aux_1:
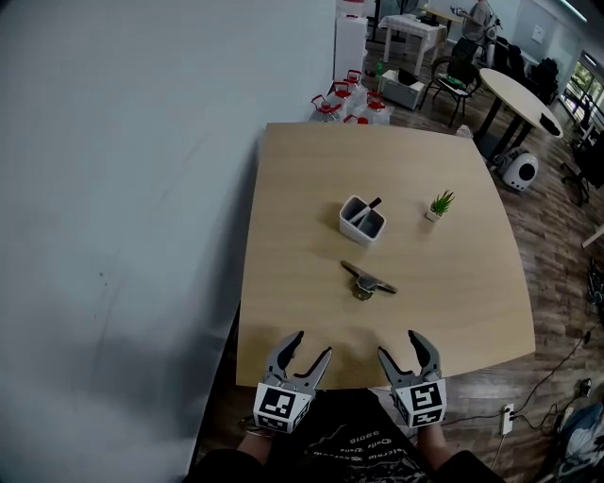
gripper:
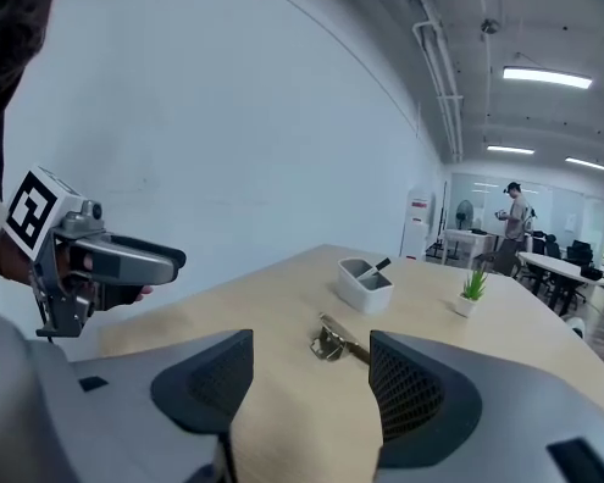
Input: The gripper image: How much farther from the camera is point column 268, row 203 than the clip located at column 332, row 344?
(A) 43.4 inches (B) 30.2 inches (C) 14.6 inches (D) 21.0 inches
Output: (D)
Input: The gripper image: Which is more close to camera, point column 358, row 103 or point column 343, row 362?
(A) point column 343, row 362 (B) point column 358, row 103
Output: (A)
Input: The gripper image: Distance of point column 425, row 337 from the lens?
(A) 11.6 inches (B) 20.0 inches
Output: (A)
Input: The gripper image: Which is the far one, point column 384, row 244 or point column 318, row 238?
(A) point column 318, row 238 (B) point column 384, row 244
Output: (B)
